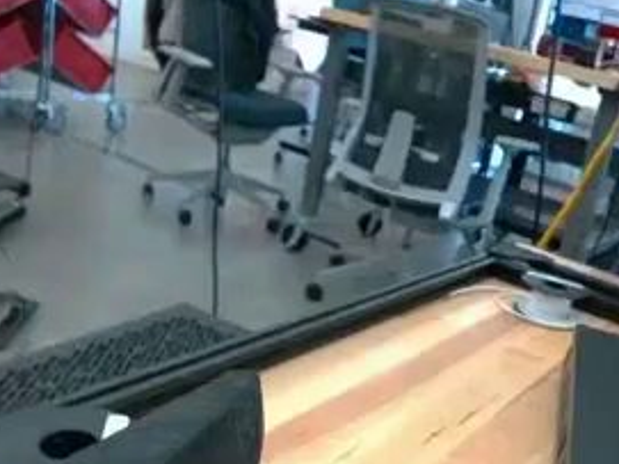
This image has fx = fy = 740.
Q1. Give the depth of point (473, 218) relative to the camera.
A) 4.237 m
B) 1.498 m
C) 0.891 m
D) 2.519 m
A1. D)

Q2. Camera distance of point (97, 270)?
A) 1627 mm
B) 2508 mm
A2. B)

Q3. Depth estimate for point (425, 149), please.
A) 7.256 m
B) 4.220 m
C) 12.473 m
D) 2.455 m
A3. D)

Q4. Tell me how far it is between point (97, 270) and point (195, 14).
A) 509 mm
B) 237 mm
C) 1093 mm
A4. C)

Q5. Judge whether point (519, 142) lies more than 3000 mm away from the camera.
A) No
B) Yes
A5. A)

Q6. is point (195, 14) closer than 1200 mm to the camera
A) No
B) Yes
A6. A)

